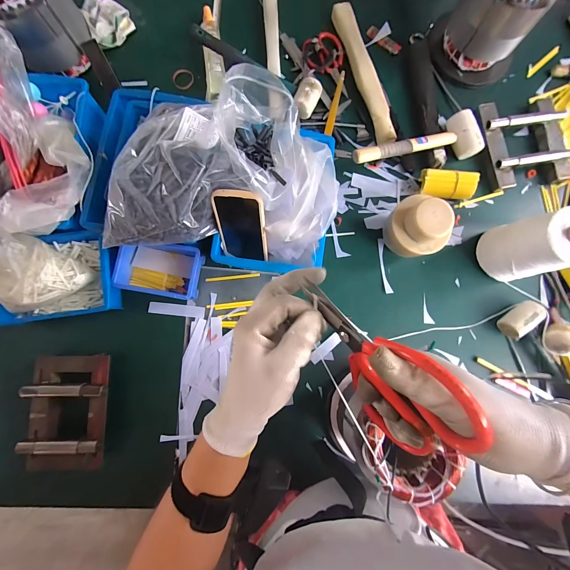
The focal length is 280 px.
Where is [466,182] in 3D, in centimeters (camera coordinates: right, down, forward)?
(38.4, -21.6, 58.3)

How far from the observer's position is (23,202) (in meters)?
0.431

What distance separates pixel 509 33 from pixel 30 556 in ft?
8.123

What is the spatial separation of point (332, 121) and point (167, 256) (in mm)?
458

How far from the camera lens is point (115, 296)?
1.679 ft

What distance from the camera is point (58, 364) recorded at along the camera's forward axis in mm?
508

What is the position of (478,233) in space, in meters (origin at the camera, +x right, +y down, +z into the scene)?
(0.428, -0.114, 0.611)

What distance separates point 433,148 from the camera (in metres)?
0.605

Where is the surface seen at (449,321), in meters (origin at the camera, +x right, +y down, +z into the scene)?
(0.354, 0.078, 0.596)

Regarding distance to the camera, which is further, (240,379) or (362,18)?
(362,18)

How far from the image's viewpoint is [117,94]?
52.0 centimetres

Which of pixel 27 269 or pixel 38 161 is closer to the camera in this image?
pixel 27 269

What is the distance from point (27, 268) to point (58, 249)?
0.090 m

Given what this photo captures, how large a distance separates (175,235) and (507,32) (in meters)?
0.792

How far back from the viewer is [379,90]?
61.1cm

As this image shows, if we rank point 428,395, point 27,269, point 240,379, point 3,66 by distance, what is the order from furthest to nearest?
point 3,66, point 27,269, point 240,379, point 428,395

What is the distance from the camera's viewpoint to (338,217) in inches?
23.43

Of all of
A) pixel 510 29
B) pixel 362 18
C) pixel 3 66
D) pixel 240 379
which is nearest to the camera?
pixel 240 379

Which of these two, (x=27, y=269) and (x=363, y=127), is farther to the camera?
(x=363, y=127)

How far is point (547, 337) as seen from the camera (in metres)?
0.555

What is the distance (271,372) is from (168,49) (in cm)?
77.1

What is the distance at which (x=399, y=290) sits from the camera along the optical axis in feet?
1.963

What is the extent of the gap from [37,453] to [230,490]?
1.474ft
